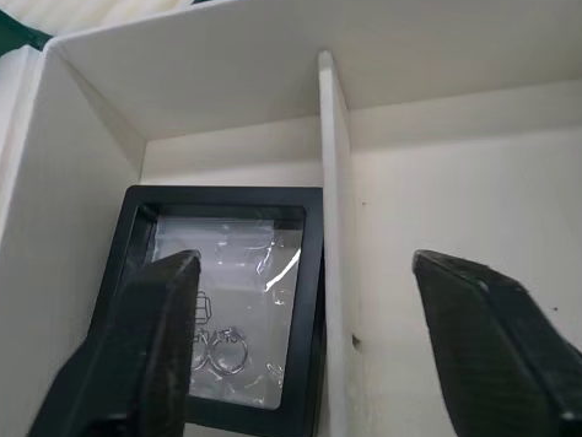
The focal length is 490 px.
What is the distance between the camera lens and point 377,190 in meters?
0.160

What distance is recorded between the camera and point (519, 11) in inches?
5.01

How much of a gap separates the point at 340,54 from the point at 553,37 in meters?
0.058

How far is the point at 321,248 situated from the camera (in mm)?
136

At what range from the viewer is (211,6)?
0.419 ft

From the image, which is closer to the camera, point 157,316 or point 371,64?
point 157,316

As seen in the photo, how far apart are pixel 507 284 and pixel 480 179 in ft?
0.274

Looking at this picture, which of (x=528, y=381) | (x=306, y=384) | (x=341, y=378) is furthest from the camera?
(x=306, y=384)

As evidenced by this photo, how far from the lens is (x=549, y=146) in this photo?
5.95 inches

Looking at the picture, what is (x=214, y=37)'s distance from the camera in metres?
0.136

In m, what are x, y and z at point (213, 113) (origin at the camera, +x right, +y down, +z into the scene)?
(-0.027, -0.037, 0.168)

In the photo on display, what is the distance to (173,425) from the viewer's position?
0.068 m

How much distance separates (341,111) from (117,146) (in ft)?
0.259

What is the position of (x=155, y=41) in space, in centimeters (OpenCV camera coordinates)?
(-4.0, -5.2, 13.8)

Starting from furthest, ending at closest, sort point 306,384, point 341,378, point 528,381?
point 306,384 > point 341,378 > point 528,381

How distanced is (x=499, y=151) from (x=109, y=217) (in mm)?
128

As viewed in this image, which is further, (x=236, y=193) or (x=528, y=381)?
(x=236, y=193)

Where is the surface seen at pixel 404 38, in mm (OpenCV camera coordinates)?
(31, -50, 136)

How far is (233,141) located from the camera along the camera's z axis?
0.175 meters

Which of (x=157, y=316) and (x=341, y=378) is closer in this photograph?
(x=157, y=316)

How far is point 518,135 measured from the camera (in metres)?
0.154

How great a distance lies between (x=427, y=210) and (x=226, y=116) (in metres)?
0.075
